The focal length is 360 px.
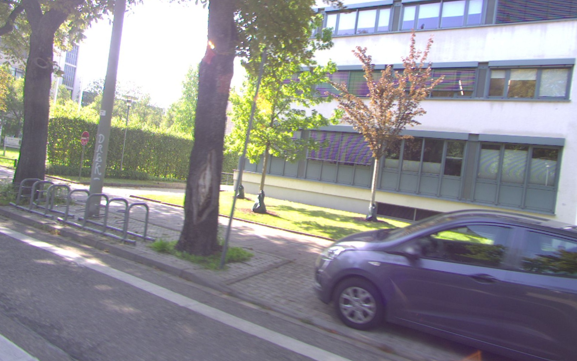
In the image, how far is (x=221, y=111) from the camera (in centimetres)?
597

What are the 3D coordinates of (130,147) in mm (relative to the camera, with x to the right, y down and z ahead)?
(-9033, -1789, 20518)

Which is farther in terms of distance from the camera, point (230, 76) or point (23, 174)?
point (23, 174)

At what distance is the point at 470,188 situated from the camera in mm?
15051

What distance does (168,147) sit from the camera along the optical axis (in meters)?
22.9

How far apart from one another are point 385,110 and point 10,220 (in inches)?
470

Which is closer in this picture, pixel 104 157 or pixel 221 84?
pixel 221 84

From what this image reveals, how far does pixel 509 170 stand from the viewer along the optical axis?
14442 mm

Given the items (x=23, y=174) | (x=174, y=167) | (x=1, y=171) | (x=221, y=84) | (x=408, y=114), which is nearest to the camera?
(x=221, y=84)

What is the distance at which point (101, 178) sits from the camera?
324 inches

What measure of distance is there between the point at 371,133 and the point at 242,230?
26.5 ft

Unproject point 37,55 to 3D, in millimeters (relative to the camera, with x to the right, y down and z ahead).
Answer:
(-6285, -3010, 9061)

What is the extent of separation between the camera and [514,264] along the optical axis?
11.2 ft

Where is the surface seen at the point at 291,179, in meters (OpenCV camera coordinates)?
(0.20, -0.04, 19.21)

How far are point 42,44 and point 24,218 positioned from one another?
14.6ft

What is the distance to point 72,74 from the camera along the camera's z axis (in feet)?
208

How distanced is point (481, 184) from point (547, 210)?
2.49 metres

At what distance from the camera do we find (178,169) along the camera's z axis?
23.9 m

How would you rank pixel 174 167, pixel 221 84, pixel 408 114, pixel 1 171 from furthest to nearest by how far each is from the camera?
1. pixel 174 167
2. pixel 1 171
3. pixel 408 114
4. pixel 221 84

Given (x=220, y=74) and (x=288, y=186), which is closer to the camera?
(x=220, y=74)

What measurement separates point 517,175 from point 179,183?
18955 mm

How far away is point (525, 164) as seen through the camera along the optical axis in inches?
559

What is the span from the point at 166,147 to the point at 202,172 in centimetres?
1792
